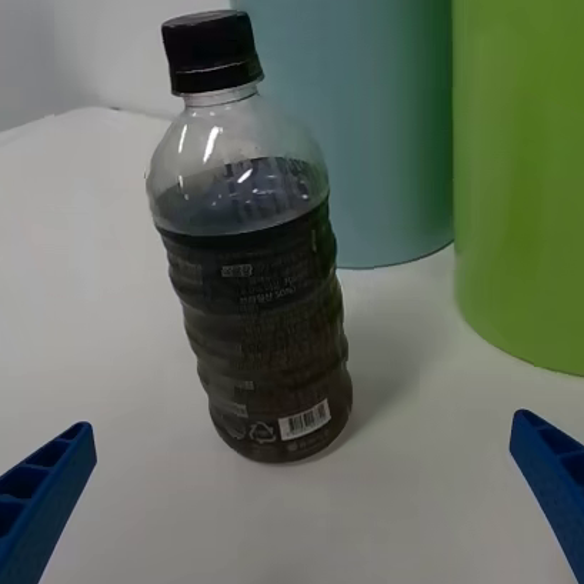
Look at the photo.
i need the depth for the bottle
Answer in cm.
around 19.1 centimeters
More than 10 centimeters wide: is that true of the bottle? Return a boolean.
false
